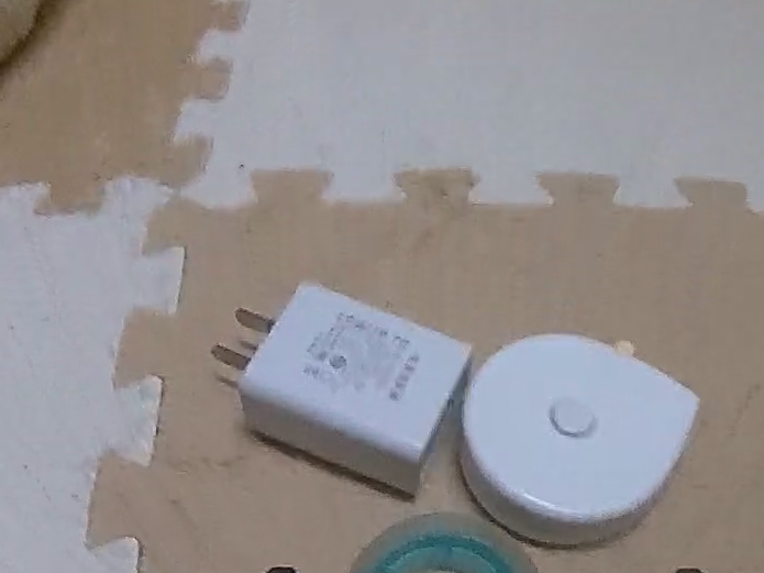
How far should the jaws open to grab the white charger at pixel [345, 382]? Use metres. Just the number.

0.049

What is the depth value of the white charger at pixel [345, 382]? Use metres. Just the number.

0.187

